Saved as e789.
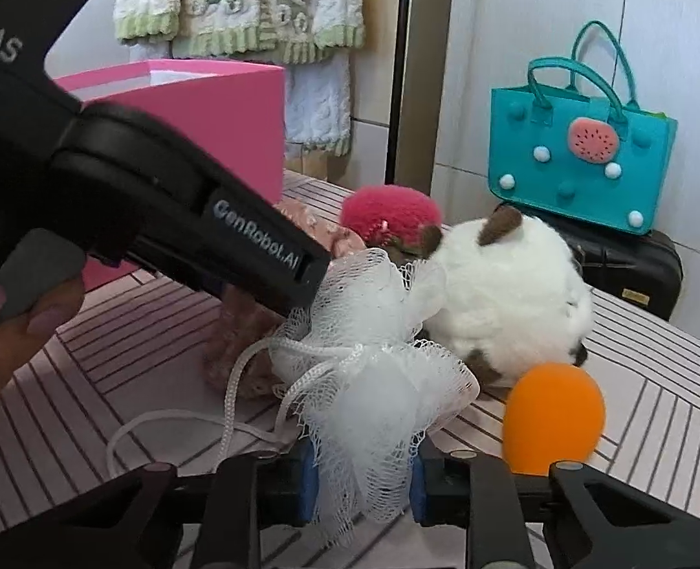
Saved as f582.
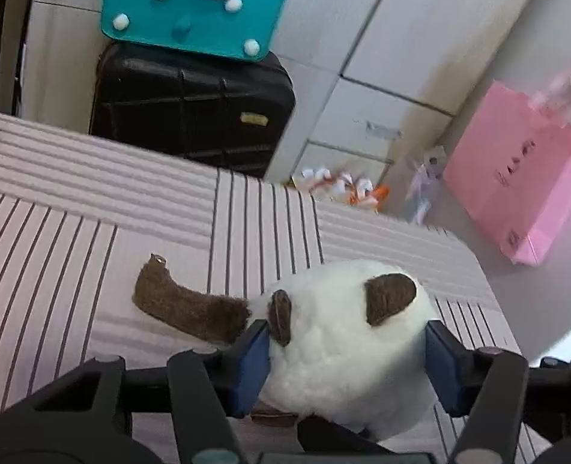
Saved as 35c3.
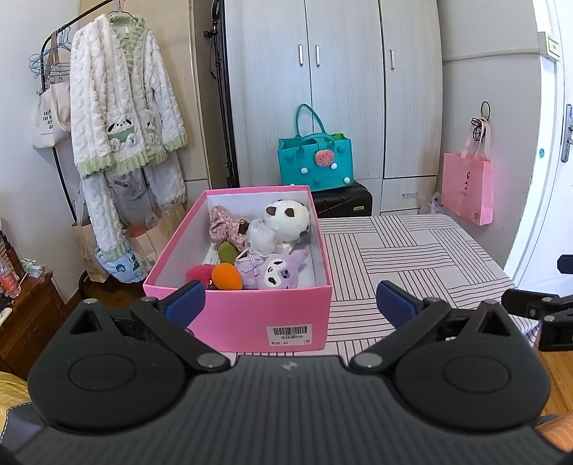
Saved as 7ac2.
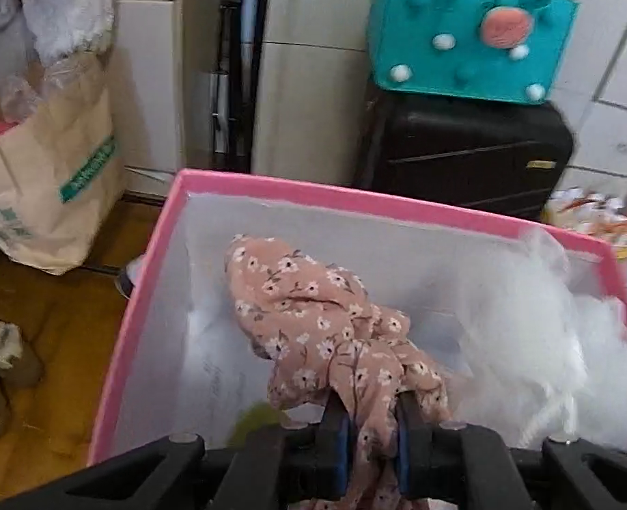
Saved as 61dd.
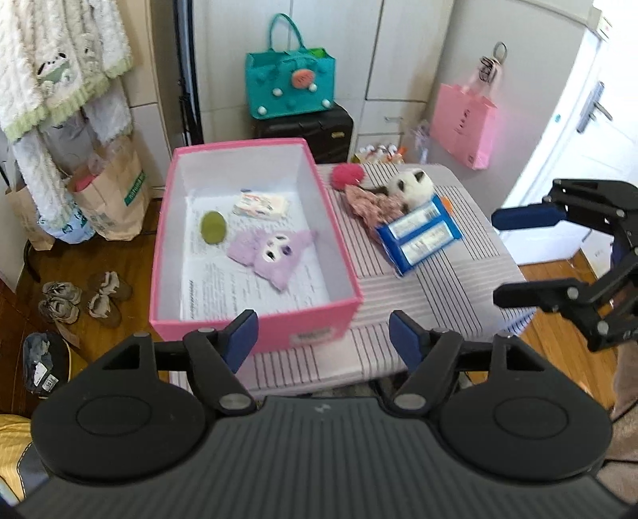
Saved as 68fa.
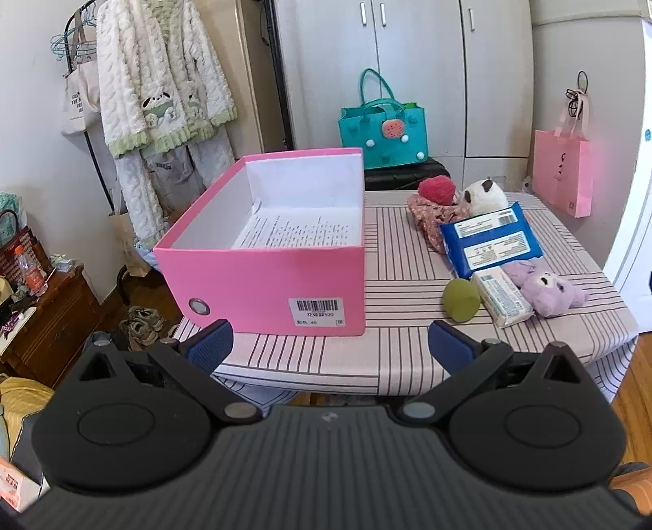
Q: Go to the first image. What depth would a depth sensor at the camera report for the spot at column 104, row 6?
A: Its depth is about 1.196 m.
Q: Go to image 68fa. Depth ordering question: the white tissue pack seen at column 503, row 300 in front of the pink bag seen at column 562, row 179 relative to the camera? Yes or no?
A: yes
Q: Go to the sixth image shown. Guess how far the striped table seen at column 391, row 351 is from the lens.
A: It's about 0.282 m away.
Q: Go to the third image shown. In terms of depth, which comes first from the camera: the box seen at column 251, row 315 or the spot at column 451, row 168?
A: I'd say the box seen at column 251, row 315.
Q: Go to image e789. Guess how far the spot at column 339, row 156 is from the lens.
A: It's about 1.308 m away.
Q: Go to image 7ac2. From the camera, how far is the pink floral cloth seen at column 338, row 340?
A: Roughly 0.146 m.
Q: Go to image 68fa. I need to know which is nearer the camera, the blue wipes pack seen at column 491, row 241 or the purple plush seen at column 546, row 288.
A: The closer one is the purple plush.
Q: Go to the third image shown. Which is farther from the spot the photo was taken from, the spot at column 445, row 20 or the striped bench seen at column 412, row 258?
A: The spot at column 445, row 20, it's more distant.
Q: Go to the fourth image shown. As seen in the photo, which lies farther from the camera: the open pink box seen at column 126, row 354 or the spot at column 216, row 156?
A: The spot at column 216, row 156, by depth.
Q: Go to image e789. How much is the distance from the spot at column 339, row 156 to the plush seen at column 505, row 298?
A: Somewhere around 1.188 m.
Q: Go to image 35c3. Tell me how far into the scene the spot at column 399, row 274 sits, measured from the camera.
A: About 0.426 m.
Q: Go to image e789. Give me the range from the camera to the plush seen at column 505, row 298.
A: It's about 0.180 m away.
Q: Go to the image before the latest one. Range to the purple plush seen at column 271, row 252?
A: About 0.390 m from the camera.
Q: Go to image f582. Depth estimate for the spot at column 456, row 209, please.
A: Somewhere near 0.994 m.
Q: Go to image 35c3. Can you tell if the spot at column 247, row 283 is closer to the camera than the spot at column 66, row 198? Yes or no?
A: yes
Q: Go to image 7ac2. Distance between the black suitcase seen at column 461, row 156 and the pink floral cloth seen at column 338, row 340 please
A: roughly 0.694 m
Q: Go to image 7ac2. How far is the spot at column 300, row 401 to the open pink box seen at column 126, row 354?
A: roughly 0.060 m
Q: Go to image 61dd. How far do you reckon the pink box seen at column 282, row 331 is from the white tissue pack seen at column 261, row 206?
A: About 0.235 m.
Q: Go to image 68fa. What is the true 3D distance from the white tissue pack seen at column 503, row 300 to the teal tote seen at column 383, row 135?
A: The distance is about 0.790 m.
